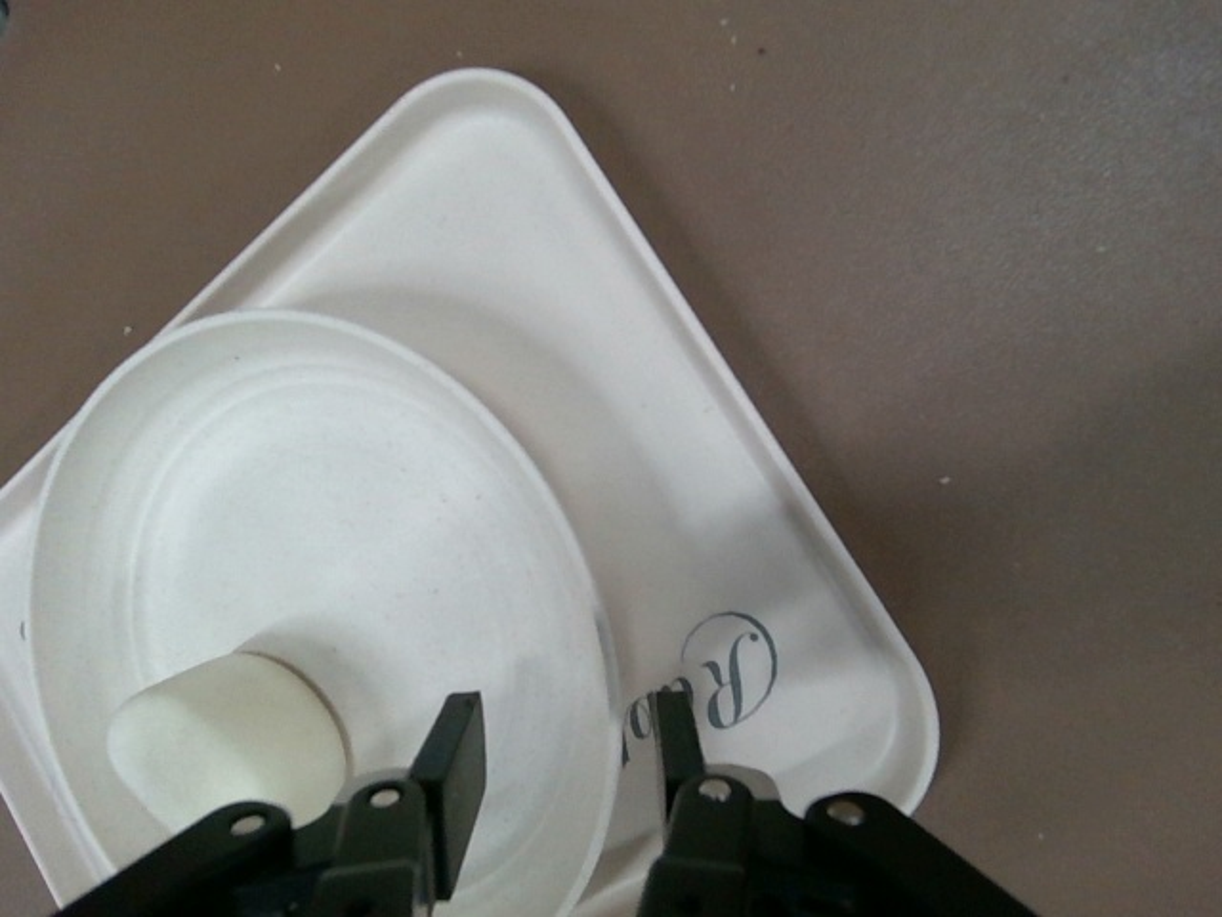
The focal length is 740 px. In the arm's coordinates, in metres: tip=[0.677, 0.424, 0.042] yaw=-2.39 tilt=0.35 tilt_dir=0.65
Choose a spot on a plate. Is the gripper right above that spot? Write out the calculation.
Plate: at (327, 497)
Going straight down, the gripper lands at: (607, 687)
Gap right in the picture ≈ -0.089 m
Gap up in the picture ≈ 0.045 m
Picture right, in the arm's axes = (cos(yaw), sin(yaw)) = (cos(-2.39), sin(-2.39)) = (-0.731, -0.683)
Picture up, in the arm's axes = (-sin(yaw), cos(yaw)) = (0.683, -0.731)
Move = gap right × picture right + gap up × picture up = -0.089 × (-0.731, -0.683) + 0.045 × (0.683, -0.731) = (0.096, 0.028) m
Target = tip + move = (0.677, 0.424) + (0.096, 0.028) = (0.773, 0.452) m
Length of the move = √(0.096² + 0.028²) = 0.100 m
Lined up (within 0.02 m)? 0.100 ≥ 0.02, so no
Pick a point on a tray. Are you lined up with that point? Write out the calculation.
Tray: at (573, 287)
Going straight down, the gripper lands at: (607, 687)
Gap right in the picture ≈ -0.011 m
Gap up in the picture ≈ 0.102 m
Picture right, in the arm's axes = (cos(yaw), sin(yaw)) = (cos(-2.39), sin(-2.39)) = (-0.731, -0.683)
Picture up, in the arm's axes = (-sin(yaw), cos(yaw)) = (0.683, -0.731)
Move = gap right × picture right + gap up × picture up = -0.011 × (-0.731, -0.683) + 0.102 × (0.683, -0.731) = (0.078, -0.067) m
Target = tip + move = (0.677, 0.424) + (0.078, -0.067) = (0.755, 0.357) m
Length of the move = √(0.078² + (-0.067)²) = 0.103 m
Lined up (within 0.02 m)? 0.103 ≥ 0.02, so no
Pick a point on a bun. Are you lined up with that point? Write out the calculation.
Bun: at (230, 736)
Going straight down, the gripper lands at: (607, 687)
Gap right in the picture ≈ -0.099 m
Gap up in the picture ≈ -0.016 m
Picture right, in the arm's axes = (cos(yaw), sin(yaw)) = (cos(-2.39), sin(-2.39)) = (-0.731, -0.683)
Picture up, in the arm's axes = (-sin(yaw), cos(yaw)) = (0.683, -0.731)
Move = gap right × picture right + gap up × picture up = -0.099 × (-0.731, -0.683) + (-0.016) × (0.683, -0.731) = (0.061, 0.079) m
Target = tip + move = (0.677, 0.424) + (0.061, 0.079) = (0.738, 0.503) m
Length of the move = √(0.061² + 0.079²) = 0.100 m
Lined up (within 0.02 m)? 0.100 ≥ 0.02, so no
